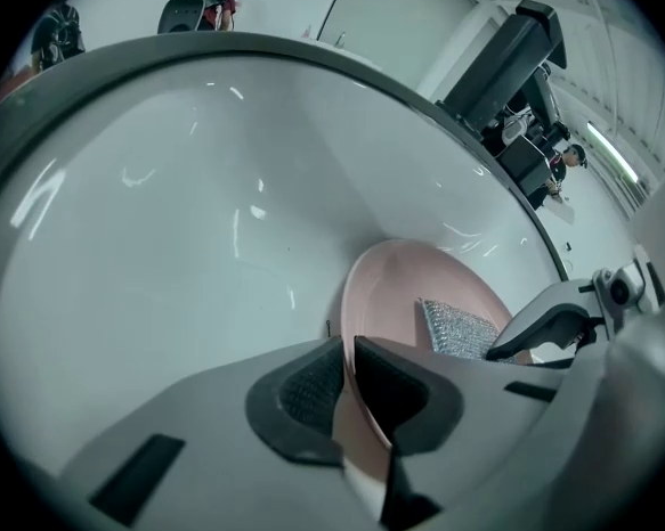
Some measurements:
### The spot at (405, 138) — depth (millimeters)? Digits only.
108

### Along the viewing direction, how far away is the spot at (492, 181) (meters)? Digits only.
0.141

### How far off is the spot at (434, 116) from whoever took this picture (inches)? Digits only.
3.7

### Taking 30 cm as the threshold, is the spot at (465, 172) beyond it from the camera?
No

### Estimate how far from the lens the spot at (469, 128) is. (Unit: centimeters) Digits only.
11.2

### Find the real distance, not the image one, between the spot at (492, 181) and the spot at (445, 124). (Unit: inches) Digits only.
4.2

